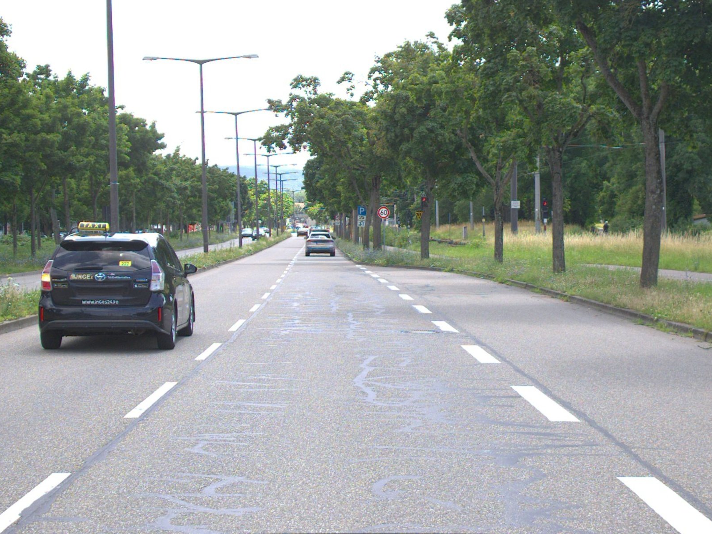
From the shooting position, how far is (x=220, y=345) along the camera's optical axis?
68.7 feet

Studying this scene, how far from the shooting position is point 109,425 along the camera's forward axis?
40.5 feet

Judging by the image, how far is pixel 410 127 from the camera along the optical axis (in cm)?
6623

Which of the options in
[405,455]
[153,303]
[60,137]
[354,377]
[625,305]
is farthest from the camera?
[60,137]

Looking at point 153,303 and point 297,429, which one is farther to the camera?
point 153,303

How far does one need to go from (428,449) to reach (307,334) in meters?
12.5

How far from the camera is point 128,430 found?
11968 millimetres

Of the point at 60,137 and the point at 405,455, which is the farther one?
the point at 60,137

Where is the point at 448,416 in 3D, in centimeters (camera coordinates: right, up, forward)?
(78, -126, 1290)

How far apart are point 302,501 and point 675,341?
14.4 meters

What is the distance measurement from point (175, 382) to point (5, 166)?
170 feet

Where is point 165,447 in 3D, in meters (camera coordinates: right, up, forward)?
(-1.39, -1.31, 11.13)

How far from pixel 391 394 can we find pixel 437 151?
54351 millimetres

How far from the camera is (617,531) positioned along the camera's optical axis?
810 cm

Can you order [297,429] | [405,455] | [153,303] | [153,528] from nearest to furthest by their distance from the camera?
[153,528], [405,455], [297,429], [153,303]

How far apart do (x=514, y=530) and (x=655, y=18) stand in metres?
24.5

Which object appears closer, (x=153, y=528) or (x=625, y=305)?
(x=153, y=528)

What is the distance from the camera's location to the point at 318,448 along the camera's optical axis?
1105 cm

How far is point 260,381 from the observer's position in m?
16.1

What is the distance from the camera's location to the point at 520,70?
4338cm

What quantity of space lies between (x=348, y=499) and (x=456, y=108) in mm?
49602

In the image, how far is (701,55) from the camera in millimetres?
35471

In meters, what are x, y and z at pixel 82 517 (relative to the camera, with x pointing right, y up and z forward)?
(-1.49, -1.36, 8.33)
